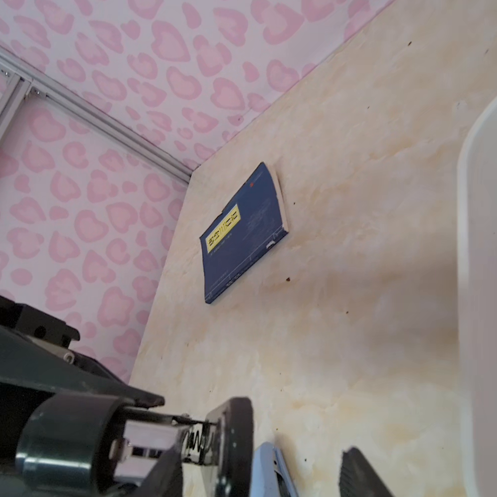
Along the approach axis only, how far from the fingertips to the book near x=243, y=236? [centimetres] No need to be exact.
41
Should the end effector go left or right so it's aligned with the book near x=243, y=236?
left
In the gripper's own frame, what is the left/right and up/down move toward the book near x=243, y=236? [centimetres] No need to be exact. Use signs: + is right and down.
-2, 9
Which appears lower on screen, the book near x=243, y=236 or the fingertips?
the fingertips
